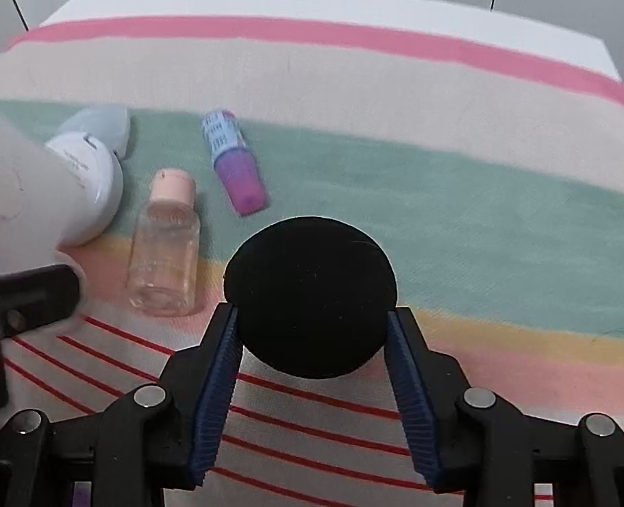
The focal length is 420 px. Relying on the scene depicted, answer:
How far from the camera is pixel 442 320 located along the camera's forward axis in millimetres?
159

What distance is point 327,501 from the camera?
0.13m

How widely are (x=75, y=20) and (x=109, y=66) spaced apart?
0.13 metres

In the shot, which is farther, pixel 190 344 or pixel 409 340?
pixel 190 344

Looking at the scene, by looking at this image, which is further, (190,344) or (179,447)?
(190,344)

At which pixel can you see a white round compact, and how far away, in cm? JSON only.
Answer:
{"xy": [94, 180], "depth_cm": 18.3}

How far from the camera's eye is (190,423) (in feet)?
0.24

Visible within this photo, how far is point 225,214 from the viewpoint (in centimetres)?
19.2

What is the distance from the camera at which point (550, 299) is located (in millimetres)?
159

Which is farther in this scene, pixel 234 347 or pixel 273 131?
pixel 273 131

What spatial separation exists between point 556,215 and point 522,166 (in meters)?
0.03

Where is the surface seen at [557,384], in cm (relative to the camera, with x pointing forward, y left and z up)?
(14.1, -9.6, -5.4)

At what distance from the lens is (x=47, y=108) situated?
249mm

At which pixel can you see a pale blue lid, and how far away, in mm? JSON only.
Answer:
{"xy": [107, 125], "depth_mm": 213}

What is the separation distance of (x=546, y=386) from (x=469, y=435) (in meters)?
0.09

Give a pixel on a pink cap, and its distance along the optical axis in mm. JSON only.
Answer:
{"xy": [173, 188], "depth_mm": 175}

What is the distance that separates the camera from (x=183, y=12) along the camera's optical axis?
300mm

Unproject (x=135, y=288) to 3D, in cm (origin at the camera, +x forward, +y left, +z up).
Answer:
(15.7, 7.0, -1.5)

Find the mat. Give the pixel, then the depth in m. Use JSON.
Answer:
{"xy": [512, 214], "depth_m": 0.181}

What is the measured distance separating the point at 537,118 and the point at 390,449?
195 millimetres

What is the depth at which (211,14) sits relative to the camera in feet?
0.96
